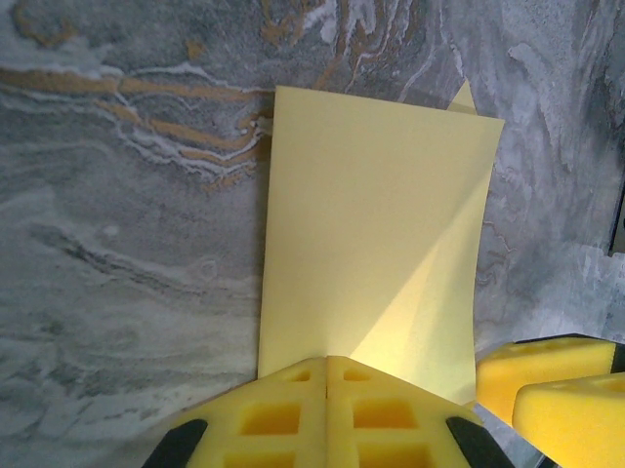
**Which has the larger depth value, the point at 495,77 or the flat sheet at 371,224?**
The point at 495,77.

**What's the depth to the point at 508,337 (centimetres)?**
Roughly 20.2 cm.

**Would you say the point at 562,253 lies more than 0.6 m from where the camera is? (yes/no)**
No.

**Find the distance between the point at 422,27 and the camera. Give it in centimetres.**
Roughly 9.1 cm.

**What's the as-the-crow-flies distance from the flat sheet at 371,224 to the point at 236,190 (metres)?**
Roughly 0.038 m.

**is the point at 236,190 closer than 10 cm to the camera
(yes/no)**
Yes.

